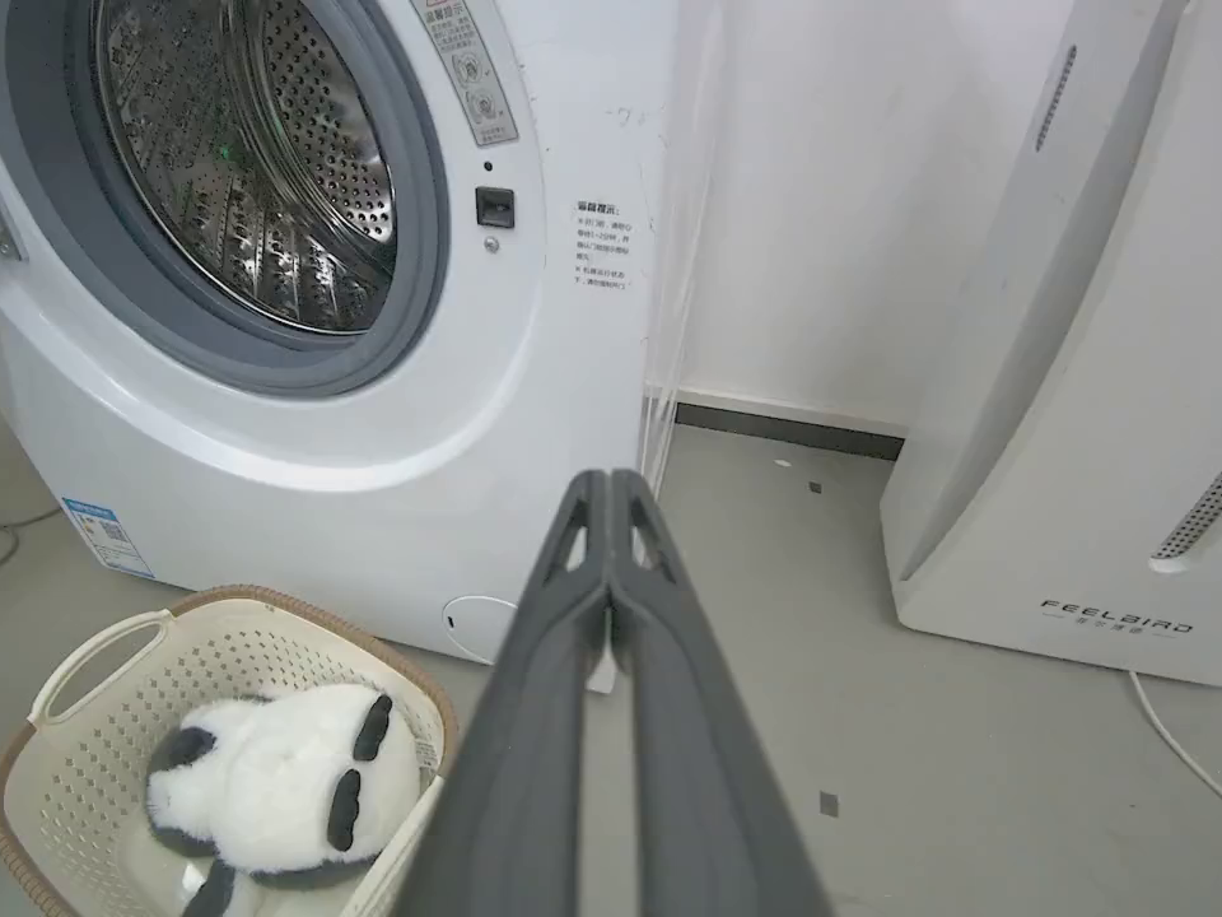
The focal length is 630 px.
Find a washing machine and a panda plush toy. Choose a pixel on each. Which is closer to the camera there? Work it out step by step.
Washing machine: at (302, 227), depth ≈ 63.1 cm
Panda plush toy: at (285, 768), depth ≈ 45.4 cm
Comparison: 45.4 < 63.1
Closer to the camera: panda plush toy
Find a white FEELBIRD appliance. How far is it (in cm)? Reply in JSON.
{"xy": [1151, 494], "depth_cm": 51.7}
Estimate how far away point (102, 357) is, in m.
0.525
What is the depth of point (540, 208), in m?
0.357
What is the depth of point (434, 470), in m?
0.477
